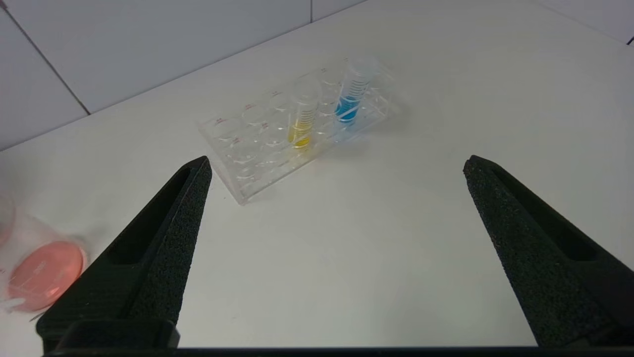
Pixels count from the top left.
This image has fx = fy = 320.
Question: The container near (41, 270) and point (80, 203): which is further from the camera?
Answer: Point (80, 203).

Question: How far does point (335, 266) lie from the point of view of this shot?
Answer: 34.1 cm.

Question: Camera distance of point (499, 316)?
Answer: 31.5 cm.

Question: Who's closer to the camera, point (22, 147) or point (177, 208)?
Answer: Point (177, 208).

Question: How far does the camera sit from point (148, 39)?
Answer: 43.8 cm.

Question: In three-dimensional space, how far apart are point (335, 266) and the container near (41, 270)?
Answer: 30.6 cm.

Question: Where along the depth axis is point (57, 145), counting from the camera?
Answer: 42.5 cm.

